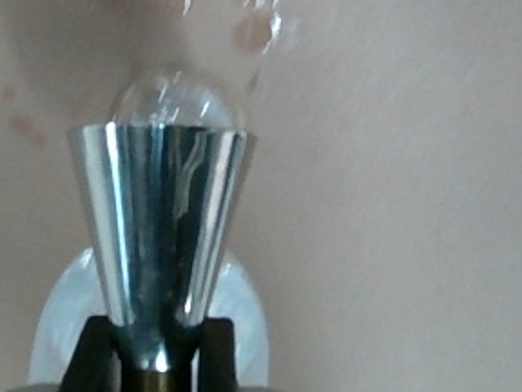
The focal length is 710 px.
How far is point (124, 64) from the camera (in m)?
0.338
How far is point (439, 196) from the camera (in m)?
0.370
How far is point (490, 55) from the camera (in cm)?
33.0
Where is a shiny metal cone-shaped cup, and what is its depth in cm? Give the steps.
Location: (162, 184)
Edges: (146, 371), (163, 126)
Size in pixels = √((163 − 146)² + (371 − 126)²) = 246 px
Real size ≈ 5.0 cm
Distance from the camera = focal length × real size ÷ size in pixels = 710 × 5.0 ÷ 246 = 14.4 cm
